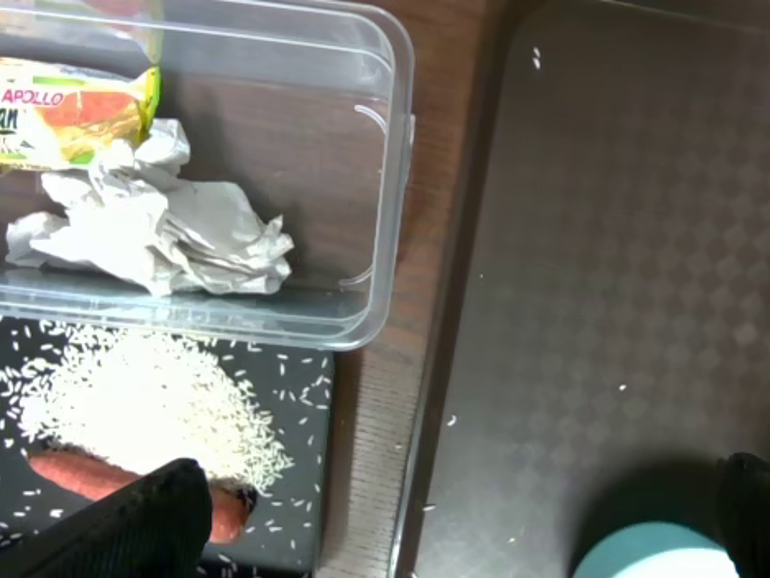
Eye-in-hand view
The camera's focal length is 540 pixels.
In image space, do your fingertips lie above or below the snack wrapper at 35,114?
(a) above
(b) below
b

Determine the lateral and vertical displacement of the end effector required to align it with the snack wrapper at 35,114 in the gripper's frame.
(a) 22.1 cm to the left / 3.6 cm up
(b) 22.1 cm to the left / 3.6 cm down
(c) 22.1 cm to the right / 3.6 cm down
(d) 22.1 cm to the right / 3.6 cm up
a

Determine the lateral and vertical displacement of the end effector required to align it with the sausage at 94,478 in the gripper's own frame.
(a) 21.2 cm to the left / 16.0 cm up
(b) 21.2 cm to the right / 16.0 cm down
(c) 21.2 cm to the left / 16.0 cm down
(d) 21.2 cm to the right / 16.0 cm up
c

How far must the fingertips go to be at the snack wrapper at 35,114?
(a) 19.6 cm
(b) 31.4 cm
b

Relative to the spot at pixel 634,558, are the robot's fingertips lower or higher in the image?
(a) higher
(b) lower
a

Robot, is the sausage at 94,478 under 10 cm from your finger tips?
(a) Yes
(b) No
b

